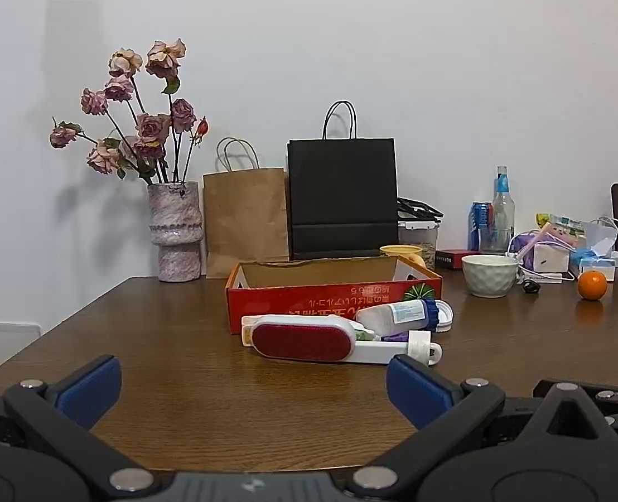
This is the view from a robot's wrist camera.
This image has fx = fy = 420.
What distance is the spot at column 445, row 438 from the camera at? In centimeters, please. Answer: Approximately 7.4 centimeters.
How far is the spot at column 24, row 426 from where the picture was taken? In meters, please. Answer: Approximately 0.068 meters.
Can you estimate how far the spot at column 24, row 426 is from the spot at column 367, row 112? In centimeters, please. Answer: Approximately 109.0 centimeters.
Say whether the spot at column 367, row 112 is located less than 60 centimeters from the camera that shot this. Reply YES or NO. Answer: NO.
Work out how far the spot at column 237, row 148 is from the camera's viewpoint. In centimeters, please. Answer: Approximately 104.5 centimeters.
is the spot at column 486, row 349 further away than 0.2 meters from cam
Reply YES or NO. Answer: YES.
